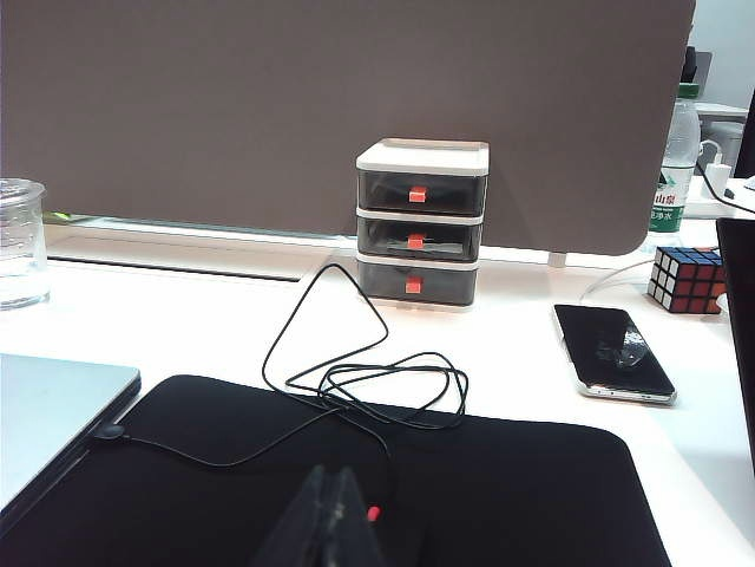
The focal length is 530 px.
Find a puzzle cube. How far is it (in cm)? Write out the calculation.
Pixel: (687, 280)
Opposite edges: (686, 248), (686, 313)
Span in pixels = 313 - 248 = 65 px
Physical span ≈ 7.0 cm
Depth = focal length * physical span / span in pixels = 530 * 7.0 / 65 = 57.1 cm
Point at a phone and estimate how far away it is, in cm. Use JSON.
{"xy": [614, 352], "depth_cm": 48.3}
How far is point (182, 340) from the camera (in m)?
0.505
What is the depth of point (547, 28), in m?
0.591
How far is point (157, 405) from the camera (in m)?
0.401
